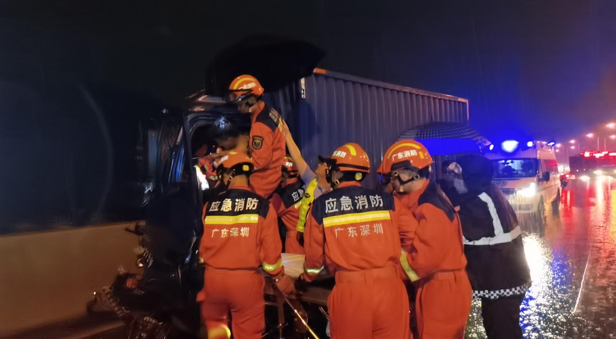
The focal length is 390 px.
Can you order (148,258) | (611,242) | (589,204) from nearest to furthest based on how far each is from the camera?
(148,258) < (611,242) < (589,204)

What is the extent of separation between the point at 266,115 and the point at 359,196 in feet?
5.33

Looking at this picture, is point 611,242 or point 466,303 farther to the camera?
point 611,242

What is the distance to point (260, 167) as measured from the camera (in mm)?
3758

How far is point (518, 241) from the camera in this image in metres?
3.12

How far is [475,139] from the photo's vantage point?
7359 millimetres

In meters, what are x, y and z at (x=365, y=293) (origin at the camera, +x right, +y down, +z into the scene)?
(0.37, 0.81, 2.55)

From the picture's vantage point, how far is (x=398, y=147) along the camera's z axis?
290cm

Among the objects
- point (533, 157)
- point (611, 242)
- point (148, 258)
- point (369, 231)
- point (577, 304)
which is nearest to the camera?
point (369, 231)

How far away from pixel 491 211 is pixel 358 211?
3.79 feet

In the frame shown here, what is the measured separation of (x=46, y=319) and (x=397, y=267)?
4.25m

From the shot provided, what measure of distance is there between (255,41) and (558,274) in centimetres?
566

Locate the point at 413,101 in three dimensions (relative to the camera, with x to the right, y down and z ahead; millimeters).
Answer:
(1867, -1197, 6969)

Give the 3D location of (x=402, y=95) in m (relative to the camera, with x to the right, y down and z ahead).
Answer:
(1.60, -1.26, 6.69)

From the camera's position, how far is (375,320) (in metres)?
2.59

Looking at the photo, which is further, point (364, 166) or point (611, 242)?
point (611, 242)

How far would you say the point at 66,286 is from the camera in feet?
15.8

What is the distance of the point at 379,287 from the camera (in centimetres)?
257

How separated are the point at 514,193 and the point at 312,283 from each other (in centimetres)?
686

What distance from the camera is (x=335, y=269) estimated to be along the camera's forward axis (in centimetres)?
272

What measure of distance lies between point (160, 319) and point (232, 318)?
38.0 inches

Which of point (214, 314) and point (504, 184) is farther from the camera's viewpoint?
point (504, 184)

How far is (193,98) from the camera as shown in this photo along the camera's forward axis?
15.4ft
